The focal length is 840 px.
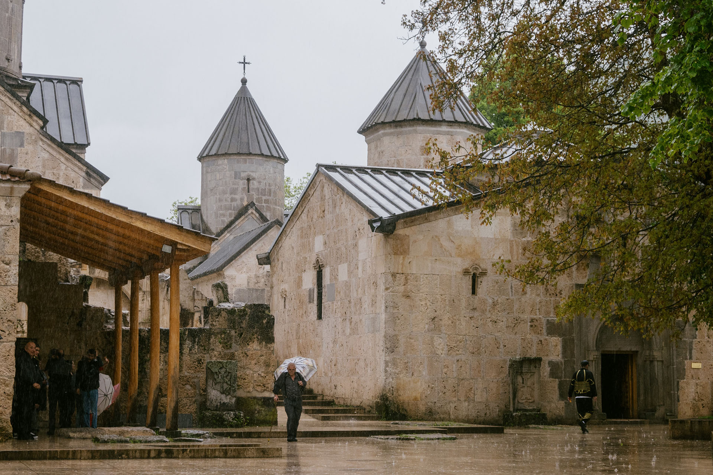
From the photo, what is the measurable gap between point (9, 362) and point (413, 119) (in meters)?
18.4

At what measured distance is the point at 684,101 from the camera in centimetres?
1092

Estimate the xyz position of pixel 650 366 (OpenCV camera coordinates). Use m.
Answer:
(7.21, 3.18, 20.73)

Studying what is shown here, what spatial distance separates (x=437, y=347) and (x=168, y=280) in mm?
13575

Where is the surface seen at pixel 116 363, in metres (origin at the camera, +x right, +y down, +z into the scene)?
(-4.42, 2.32, 15.55)

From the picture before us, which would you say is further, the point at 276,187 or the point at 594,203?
the point at 276,187

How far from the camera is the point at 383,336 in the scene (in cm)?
1797

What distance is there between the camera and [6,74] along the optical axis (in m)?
22.7

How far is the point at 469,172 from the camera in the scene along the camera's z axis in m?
13.2

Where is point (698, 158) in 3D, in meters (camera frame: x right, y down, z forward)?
(4.52, -1.05, 11.15)

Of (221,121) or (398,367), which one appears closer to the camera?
(398,367)

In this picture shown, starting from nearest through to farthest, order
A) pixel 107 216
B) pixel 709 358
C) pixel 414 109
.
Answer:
pixel 107 216 < pixel 709 358 < pixel 414 109

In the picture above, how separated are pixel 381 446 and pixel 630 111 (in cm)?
612

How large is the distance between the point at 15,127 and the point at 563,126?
49.5ft

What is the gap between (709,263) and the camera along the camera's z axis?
486 inches

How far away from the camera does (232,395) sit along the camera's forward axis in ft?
46.5

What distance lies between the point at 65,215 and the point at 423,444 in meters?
6.36

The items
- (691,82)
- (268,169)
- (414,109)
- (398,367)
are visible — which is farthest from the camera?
(268,169)

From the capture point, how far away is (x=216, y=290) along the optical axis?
1602cm

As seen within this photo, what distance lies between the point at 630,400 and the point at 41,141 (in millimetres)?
16768

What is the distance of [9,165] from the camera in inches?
420

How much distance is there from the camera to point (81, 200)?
10992 millimetres

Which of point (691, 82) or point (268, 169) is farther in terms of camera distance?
point (268, 169)
